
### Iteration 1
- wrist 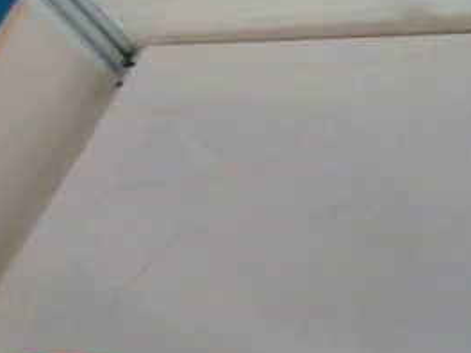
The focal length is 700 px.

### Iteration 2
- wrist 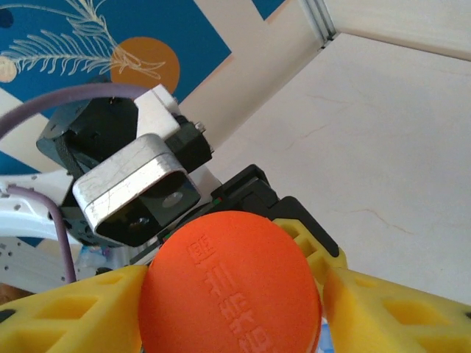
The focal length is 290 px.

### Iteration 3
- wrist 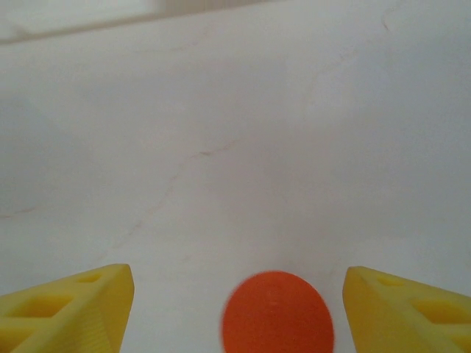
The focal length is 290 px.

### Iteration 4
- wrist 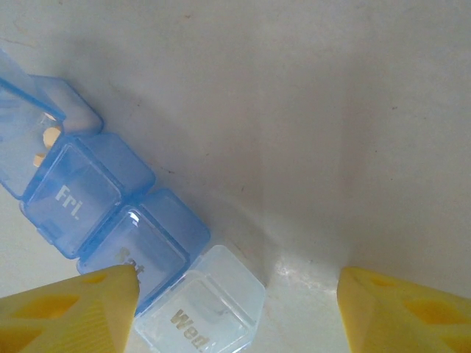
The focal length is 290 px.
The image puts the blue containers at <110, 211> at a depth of 9.4 cm.
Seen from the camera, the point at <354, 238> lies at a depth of 9.2 cm.
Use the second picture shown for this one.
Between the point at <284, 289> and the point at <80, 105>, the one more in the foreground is the point at <284, 289>.
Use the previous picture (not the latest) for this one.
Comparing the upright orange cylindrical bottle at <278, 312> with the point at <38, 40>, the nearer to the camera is the upright orange cylindrical bottle at <278, 312>.
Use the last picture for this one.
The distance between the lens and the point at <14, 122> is 11.3 cm.
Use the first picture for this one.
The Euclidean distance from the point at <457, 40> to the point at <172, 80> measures 29.7 cm.
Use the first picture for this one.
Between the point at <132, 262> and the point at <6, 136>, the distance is 26.8 cm.
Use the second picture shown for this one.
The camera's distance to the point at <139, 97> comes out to 14.1 cm.
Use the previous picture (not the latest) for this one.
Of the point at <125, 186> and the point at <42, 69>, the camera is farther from the point at <42, 69>.
